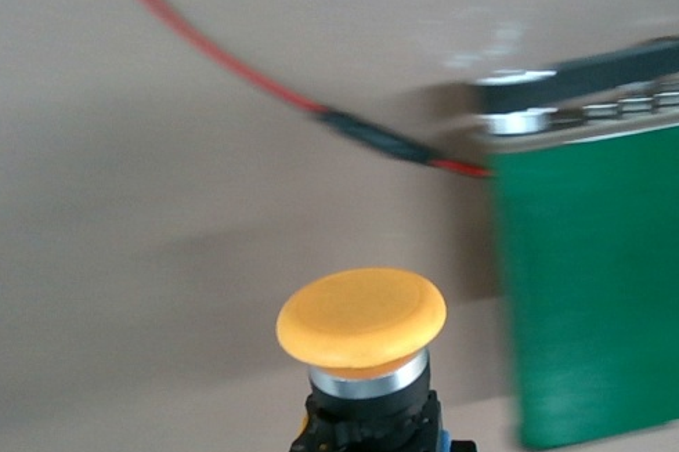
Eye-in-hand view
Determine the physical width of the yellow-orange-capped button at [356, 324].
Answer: 3.9 cm
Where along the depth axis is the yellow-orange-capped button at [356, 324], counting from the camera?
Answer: 12.3 cm
